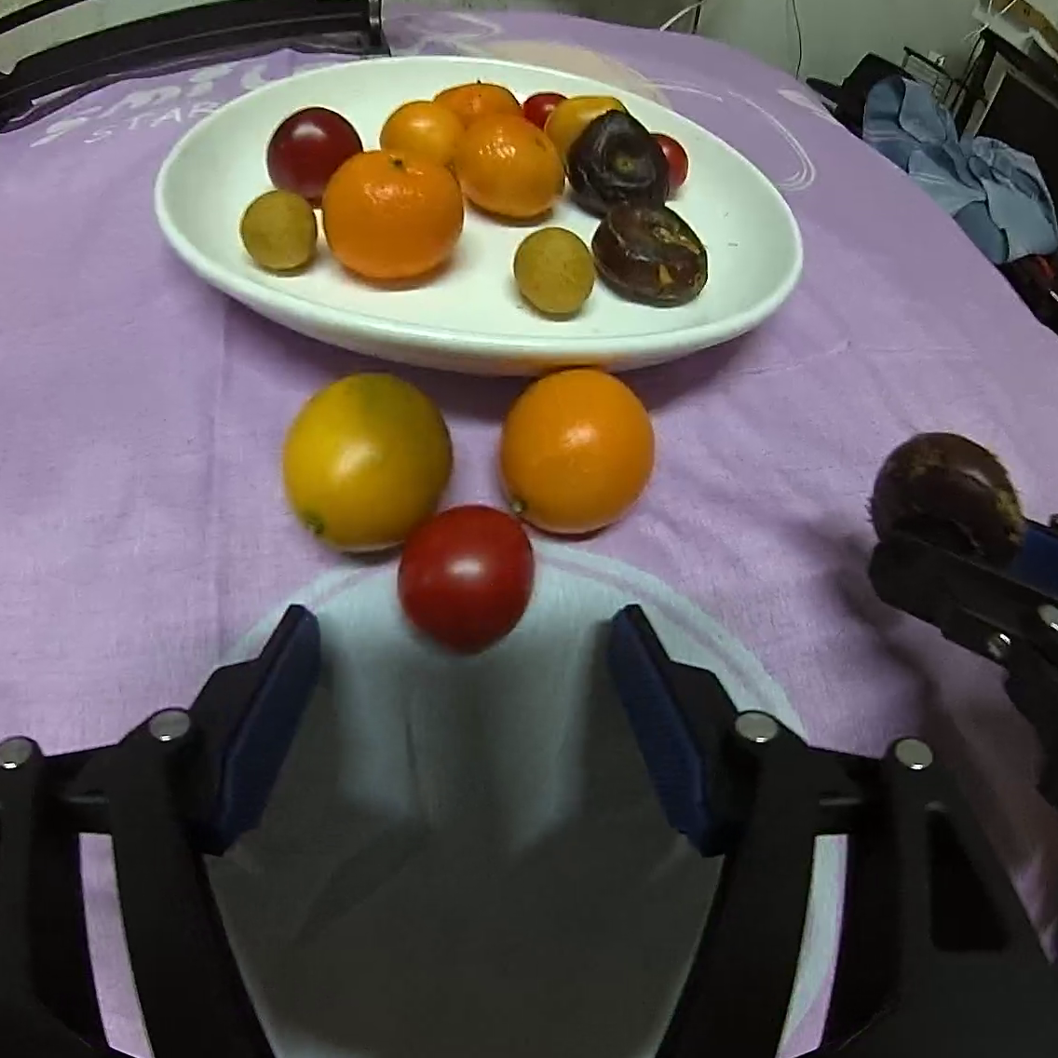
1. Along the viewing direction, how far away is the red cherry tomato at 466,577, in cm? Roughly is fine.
It's roughly 11 cm from the lens.
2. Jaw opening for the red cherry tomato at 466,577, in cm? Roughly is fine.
About 3 cm.
